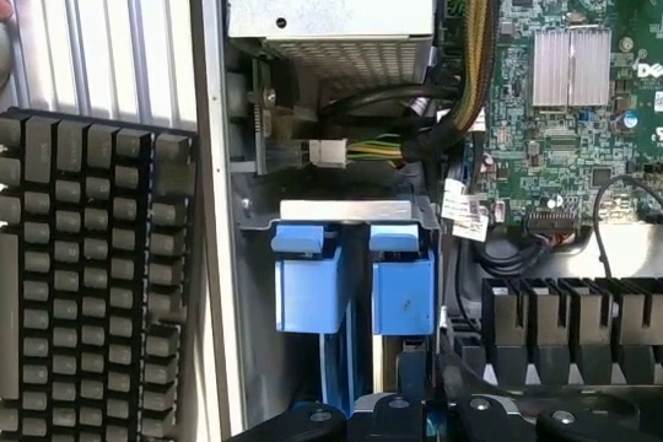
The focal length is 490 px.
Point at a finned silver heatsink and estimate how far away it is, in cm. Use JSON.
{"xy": [571, 59], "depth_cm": 27.8}
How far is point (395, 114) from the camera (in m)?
0.305
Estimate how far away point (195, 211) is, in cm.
31.3
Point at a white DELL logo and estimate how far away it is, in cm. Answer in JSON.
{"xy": [647, 71], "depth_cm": 28.5}
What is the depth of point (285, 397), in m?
0.228
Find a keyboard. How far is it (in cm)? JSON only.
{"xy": [96, 195], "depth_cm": 29.3}
